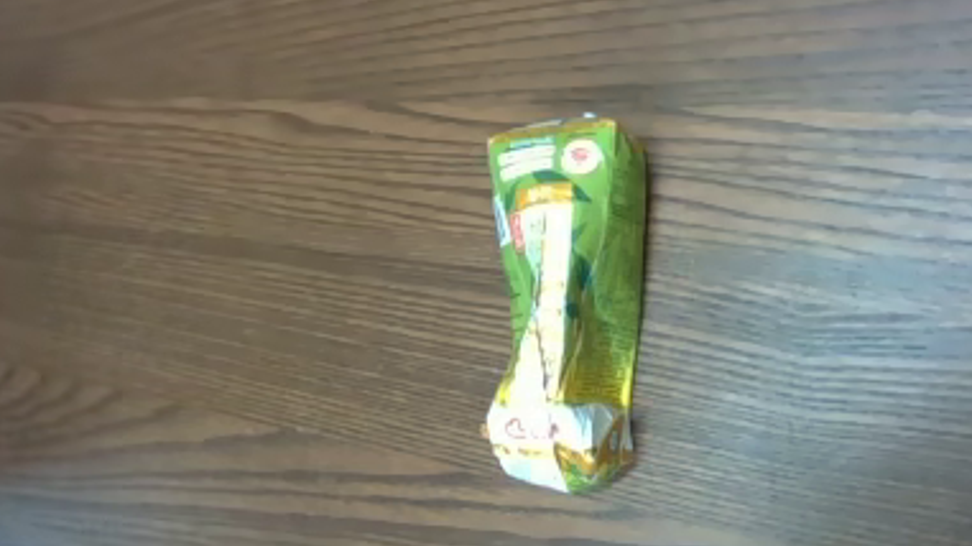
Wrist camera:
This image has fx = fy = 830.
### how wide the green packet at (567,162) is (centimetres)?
5.1

